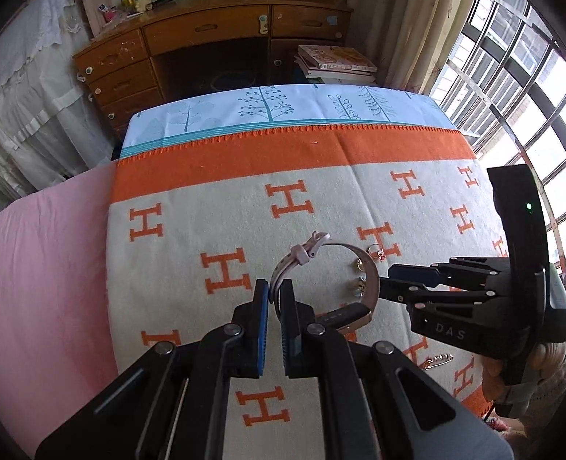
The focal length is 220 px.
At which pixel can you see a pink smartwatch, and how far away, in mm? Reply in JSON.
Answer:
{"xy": [370, 283], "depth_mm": 139}

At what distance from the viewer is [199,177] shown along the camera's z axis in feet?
0.853

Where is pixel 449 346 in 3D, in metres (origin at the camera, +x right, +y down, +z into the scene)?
(0.218, 0.154, 0.202)

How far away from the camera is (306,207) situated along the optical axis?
25.5 centimetres

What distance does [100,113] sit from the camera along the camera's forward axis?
0.749 m

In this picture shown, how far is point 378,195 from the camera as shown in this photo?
0.270 m

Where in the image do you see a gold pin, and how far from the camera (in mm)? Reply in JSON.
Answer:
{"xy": [439, 360], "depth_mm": 194}

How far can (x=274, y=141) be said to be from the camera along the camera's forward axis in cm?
28.8

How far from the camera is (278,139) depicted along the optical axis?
0.952 feet

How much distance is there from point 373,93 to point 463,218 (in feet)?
0.953

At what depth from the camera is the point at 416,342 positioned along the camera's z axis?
0.672 ft

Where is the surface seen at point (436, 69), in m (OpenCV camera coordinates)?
(0.459, -0.464, 0.406)

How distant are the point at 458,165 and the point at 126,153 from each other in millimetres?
578

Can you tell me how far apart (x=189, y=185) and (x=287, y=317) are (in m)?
0.225

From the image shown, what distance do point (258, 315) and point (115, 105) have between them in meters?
1.191

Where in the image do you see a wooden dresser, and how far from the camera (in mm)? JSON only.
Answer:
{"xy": [208, 50], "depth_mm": 680}

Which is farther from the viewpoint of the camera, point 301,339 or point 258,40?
point 258,40

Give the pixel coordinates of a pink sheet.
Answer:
(44, 268)

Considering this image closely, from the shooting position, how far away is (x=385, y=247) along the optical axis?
0.245 m

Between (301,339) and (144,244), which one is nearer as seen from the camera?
(301,339)

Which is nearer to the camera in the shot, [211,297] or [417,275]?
[417,275]
